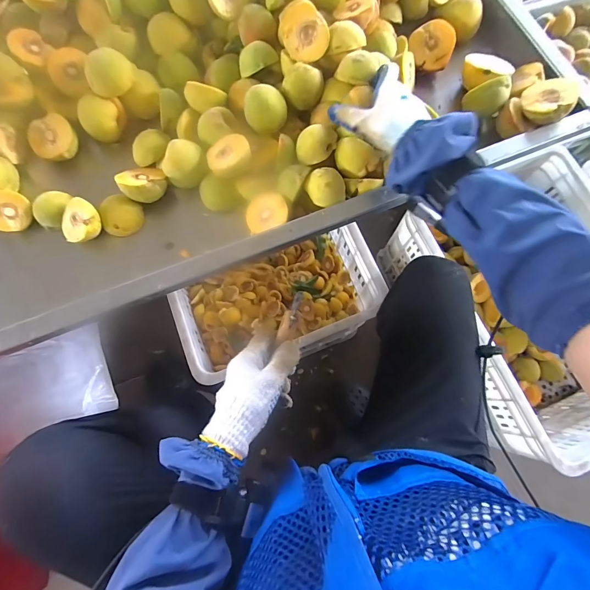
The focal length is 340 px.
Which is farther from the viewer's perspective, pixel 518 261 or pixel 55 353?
pixel 55 353

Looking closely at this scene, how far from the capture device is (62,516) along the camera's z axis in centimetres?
32.6

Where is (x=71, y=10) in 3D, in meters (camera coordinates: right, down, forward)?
(-0.307, -0.390, 0.468)

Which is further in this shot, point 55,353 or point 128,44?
point 55,353

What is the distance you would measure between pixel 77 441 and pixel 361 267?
49.6cm

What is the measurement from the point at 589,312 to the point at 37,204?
62.6cm

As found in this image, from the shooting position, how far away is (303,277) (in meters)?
0.71

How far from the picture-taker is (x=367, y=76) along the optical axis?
0.45 m

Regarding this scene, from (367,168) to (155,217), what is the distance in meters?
0.32

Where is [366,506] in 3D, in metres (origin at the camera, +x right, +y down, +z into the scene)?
(0.054, 0.160, 0.257)

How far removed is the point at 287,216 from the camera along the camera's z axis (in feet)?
1.47

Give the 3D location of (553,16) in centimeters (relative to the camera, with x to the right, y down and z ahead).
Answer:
(57.2, -61.7, 75.3)

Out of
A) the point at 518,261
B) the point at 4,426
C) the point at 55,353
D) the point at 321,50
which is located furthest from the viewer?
the point at 55,353

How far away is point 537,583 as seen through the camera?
172mm

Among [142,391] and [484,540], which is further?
[142,391]

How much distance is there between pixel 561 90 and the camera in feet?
1.57

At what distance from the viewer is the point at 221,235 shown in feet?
1.62

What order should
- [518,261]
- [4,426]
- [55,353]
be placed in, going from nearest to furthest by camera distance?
[518,261] < [4,426] < [55,353]

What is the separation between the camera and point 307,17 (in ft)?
1.45

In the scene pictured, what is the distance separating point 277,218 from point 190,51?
29.7 centimetres

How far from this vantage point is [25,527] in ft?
1.03

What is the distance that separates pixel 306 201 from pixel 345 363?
1.518ft

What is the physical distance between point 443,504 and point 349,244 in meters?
0.48
